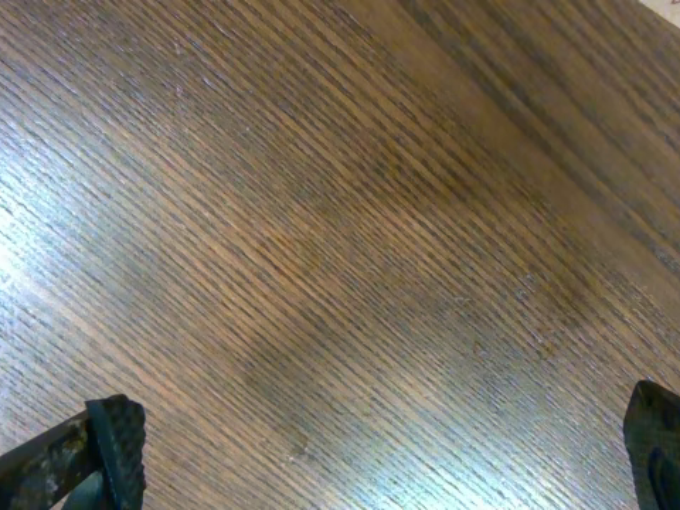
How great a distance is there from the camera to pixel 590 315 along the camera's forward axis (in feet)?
0.353

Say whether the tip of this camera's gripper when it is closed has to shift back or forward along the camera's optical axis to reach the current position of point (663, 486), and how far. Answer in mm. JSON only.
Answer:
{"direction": "back", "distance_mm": 23}

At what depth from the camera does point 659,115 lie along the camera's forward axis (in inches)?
3.82

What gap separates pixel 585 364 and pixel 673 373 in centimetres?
2.2

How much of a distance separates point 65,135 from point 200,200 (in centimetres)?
3.5

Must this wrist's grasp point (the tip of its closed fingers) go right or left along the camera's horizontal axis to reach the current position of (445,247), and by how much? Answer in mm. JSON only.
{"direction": "right", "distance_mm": 19}

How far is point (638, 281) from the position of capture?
0.105 m

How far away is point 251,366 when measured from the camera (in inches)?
4.68

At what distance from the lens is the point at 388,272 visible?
0.110 metres

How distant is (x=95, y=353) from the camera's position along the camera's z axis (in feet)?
0.402

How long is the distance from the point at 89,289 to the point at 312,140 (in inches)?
2.65

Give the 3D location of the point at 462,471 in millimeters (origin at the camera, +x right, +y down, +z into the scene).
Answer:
(32, 57, 119)

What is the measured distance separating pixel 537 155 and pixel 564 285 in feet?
0.104

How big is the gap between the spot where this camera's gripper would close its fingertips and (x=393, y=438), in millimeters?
29

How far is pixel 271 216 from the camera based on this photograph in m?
0.110

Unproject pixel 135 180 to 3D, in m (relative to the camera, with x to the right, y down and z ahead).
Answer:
(-0.048, -0.018, 0.112)

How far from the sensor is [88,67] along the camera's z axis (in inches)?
4.25

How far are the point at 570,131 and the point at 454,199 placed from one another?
3.0cm

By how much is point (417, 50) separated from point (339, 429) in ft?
0.310

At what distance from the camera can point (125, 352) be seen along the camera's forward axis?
0.399 feet

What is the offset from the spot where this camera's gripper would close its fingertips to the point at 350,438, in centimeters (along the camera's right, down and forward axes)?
(-0.3, 1.4, 2.5)

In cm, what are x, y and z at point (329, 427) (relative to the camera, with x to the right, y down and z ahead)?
(-0.3, 4.5, 12.0)
